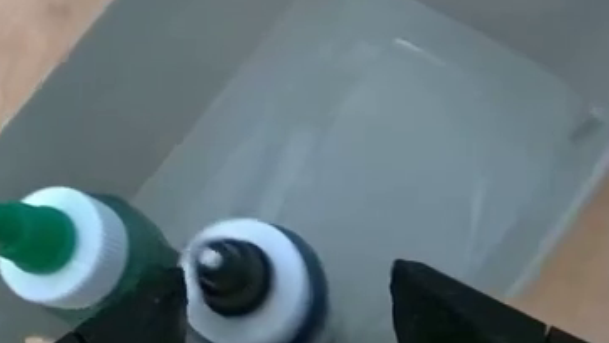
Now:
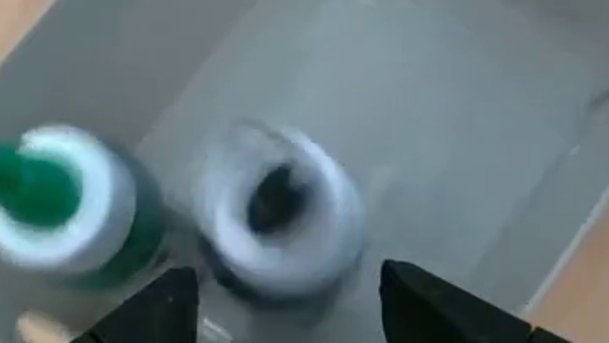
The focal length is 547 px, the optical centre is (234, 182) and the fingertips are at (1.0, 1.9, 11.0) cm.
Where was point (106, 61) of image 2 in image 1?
[107, 115]
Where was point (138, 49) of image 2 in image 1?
[137, 104]
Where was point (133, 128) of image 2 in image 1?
[133, 179]
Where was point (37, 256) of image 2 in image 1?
[38, 297]
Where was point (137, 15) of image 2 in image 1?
[135, 72]
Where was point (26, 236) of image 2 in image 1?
[27, 280]
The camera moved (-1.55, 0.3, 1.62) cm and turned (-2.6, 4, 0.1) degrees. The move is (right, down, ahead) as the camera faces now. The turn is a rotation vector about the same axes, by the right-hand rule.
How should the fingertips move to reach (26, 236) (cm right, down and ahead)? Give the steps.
Same point in image 1: (27, 280)
Lens distortion: small
Without the rotation = (27, 280) rotated by (2.6, -4, -0.1) degrees = (-16, 257)
Parallax in x = -16 − 26 = -42 px
Pixels from centre = -16 − 234 = -250 px
Depth = (focal length × move right − pixels from centre × move ahead) ÷ parallax = (547 × (-1.55) − (-250) × 1.62) ÷ (-42) = (-847.85 − (-405)) ÷ (-42) = -442.85 ÷ (-42) = 10.5 cm
Right of the camera = (x − centre x) × depth ÷ focal length = (26 − 234) × 10.5 ÷ 547 = -4.0 cm
Down from the camera = (y − centre y) × depth ÷ focal length = (236 − 182) × 10.5 ÷ 547 = 1.0 cm
From the fingertips = (right, down, depth) − fingertips = (-4.0, 1.0, 10.5) − (1.0, 1.9, 11.0) = (-5.0, -0.9, -0.5) cm
Would the fingertips close on that exact spot? no
